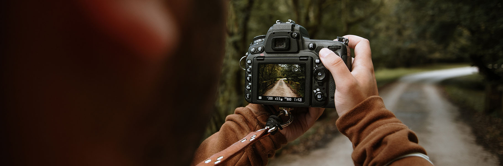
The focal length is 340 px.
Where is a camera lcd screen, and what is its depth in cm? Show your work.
Location: (282, 82)
Edge pixels: (258, 82), (305, 83)
Apparent span = sqrt((305 - 258)^2 + (83 - 82)^2) = 47 px
Physical span: about 6.4 cm
Distance = focal length * physical span / apparent span = 340 * 6.4 / 47 = 46.3 cm
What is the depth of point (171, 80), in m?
0.155
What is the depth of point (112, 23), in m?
0.145
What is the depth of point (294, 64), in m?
0.463
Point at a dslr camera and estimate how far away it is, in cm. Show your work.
Location: (291, 68)
Edge pixels: (242, 68), (350, 66)
Apparent span = sqrt((350 - 242)^2 + (68 - 66)^2) = 108 px
Physical span: about 14.8 cm
Distance = focal length * physical span / apparent span = 340 * 14.8 / 108 = 46.6 cm
